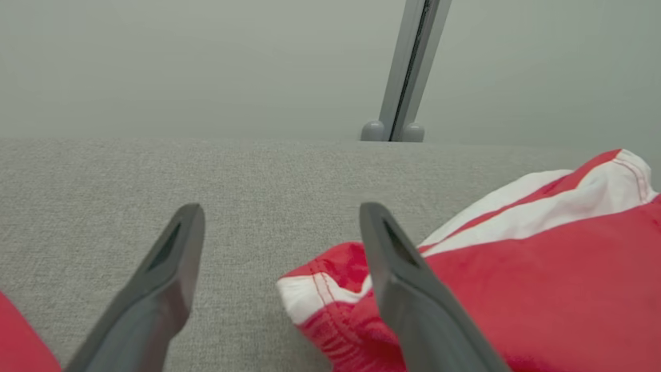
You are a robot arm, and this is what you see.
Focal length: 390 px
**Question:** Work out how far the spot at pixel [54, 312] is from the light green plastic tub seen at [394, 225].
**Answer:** Not in this picture.

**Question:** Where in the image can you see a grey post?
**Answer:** [419, 42]

